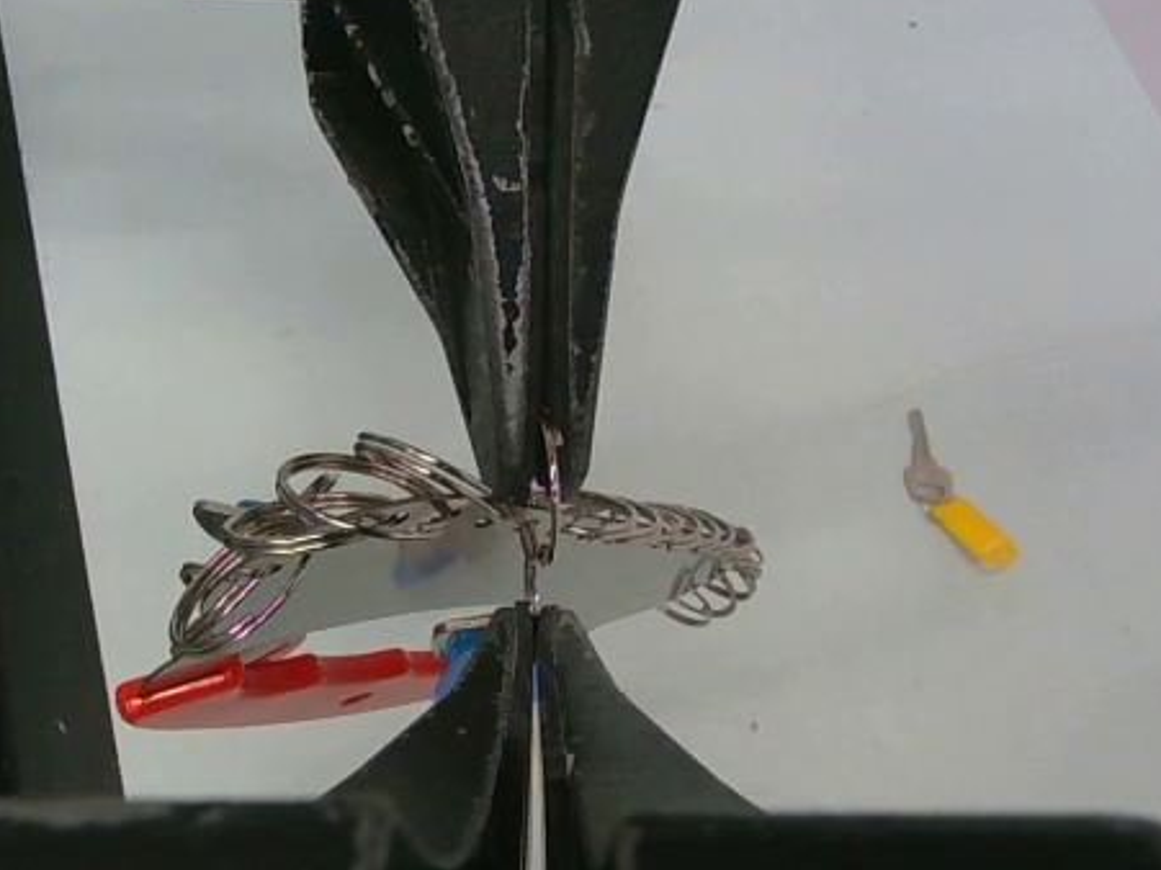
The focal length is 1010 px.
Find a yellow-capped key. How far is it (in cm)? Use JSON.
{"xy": [930, 487], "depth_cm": 49.7}
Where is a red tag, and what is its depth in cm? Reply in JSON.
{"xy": [284, 688], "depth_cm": 18.3}
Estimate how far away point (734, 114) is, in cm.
56.2
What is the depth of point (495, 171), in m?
0.13
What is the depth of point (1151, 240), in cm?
60.7
